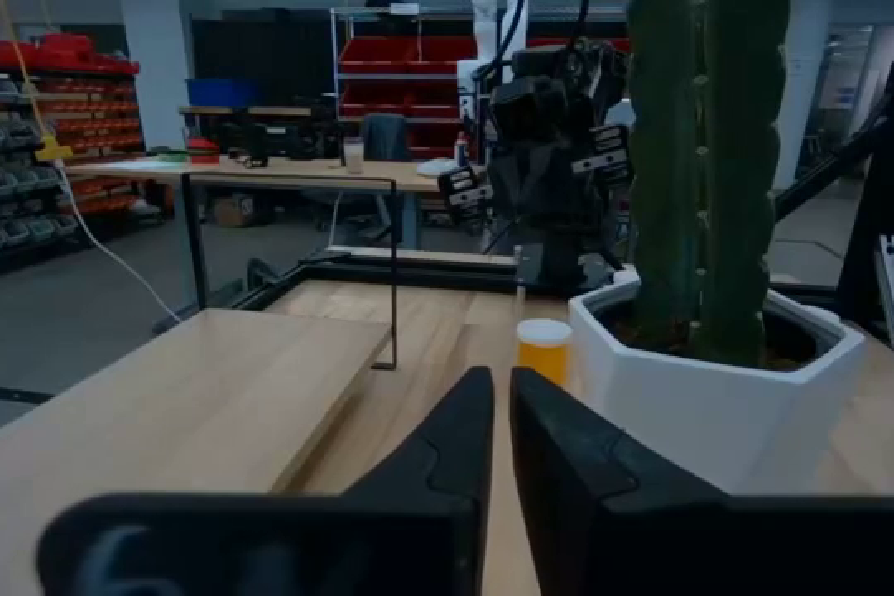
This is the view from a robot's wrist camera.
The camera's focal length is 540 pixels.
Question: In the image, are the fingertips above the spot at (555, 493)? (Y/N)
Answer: Y.

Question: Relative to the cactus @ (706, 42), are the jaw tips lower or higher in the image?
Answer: Lower.

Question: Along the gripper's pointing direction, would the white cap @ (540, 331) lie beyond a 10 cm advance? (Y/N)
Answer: Y.

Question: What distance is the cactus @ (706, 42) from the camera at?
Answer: Around 22.4 cm.

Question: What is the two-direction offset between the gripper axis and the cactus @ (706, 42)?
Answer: 9.3 cm right, 8.2 cm up.

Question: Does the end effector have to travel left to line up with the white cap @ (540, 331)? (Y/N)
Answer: N.

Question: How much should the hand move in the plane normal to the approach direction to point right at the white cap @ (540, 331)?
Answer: 5.5 cm right, 11.9 cm down.

